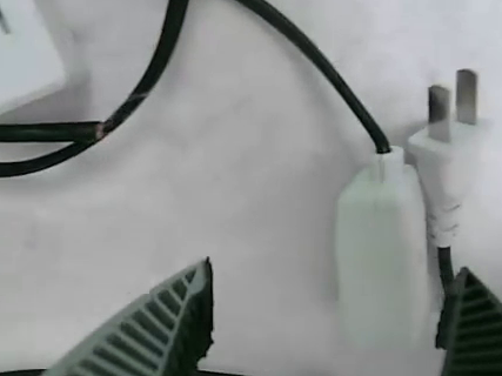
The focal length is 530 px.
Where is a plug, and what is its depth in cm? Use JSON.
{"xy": [446, 146], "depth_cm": 14.1}
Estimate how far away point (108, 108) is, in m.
0.14
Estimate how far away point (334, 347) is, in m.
0.18
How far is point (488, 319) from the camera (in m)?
0.10
